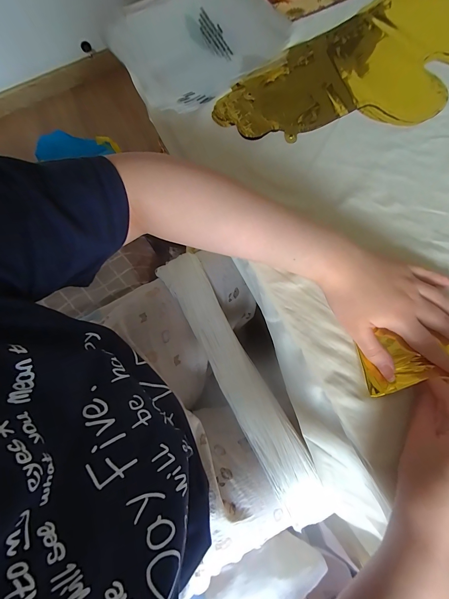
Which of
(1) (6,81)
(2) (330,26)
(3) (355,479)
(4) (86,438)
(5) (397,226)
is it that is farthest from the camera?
(1) (6,81)

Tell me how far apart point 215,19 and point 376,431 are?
2.028ft

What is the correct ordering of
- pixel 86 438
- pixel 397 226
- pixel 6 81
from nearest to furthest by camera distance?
pixel 86 438, pixel 397 226, pixel 6 81

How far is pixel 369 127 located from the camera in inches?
14.54

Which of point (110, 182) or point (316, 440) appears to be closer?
point (110, 182)

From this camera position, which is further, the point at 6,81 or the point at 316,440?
the point at 6,81

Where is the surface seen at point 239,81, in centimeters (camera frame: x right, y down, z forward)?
(2.3, -30.9, 40.7)

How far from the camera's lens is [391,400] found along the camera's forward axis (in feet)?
0.891

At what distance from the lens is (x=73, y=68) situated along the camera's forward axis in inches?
56.84

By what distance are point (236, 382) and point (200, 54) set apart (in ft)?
1.664

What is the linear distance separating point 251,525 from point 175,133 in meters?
0.551

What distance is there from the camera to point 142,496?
10.81 inches

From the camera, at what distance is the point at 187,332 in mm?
517

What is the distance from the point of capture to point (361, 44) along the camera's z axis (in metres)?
0.408

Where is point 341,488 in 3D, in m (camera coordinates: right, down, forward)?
(0.167, 0.269, 0.396)

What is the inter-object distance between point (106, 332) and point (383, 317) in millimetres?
321

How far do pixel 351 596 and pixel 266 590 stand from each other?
32.9 centimetres

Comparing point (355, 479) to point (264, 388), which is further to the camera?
point (264, 388)

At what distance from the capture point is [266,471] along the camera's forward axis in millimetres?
426

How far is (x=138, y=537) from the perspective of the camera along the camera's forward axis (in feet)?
0.817

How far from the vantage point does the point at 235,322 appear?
600mm

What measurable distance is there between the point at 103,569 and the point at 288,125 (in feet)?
1.632

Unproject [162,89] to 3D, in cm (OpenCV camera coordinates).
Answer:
(-8.6, -29.9, 41.7)
